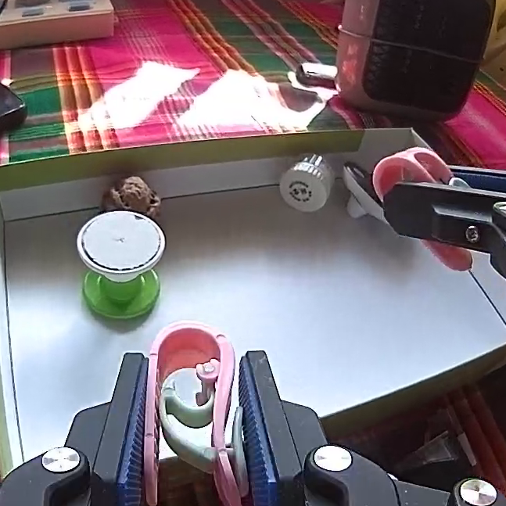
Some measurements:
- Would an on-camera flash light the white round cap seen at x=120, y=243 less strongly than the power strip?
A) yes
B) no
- B)
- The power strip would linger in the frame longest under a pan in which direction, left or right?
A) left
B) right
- A)
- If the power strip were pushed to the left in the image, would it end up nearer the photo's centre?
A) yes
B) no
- B)
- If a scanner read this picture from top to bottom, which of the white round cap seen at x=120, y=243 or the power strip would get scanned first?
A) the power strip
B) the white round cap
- A)
